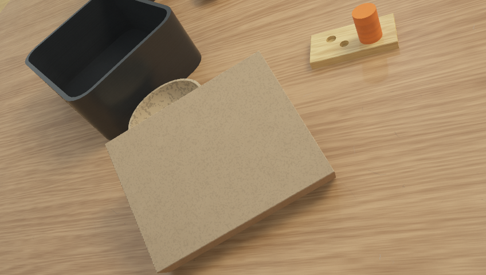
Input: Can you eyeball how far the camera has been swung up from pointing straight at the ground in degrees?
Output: 47°.
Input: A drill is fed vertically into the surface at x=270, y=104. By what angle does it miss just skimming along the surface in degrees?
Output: 64°.
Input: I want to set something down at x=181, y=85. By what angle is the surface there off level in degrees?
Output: 79°.
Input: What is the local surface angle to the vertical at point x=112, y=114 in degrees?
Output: 0°.
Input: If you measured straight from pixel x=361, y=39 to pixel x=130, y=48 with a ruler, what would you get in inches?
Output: 13 in.
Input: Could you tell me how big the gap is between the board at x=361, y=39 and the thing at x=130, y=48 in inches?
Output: 6 in.
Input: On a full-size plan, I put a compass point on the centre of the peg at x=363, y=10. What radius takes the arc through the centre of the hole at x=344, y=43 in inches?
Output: 1 in.
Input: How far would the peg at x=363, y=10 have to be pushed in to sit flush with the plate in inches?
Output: 1 in.
